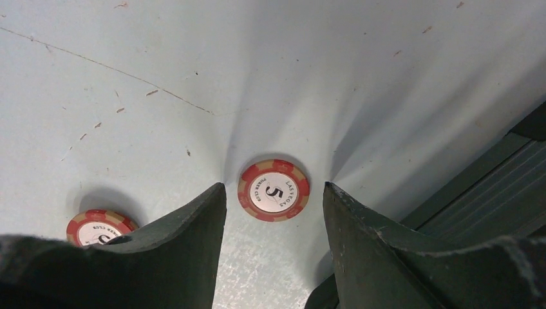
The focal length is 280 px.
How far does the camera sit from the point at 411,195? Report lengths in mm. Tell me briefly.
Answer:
The depth of the point at 411,195 is 158 millimeters.
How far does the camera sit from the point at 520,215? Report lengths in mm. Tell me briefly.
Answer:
The depth of the point at 520,215 is 108 millimeters.
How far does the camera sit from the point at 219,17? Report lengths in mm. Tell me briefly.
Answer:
The depth of the point at 219,17 is 118 millimeters.
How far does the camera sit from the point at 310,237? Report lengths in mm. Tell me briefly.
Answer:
The depth of the point at 310,237 is 172 millimeters.
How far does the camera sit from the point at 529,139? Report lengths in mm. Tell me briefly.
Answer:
The depth of the point at 529,139 is 121 millimeters.
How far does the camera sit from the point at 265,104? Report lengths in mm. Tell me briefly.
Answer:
The depth of the point at 265,104 is 135 millimeters.
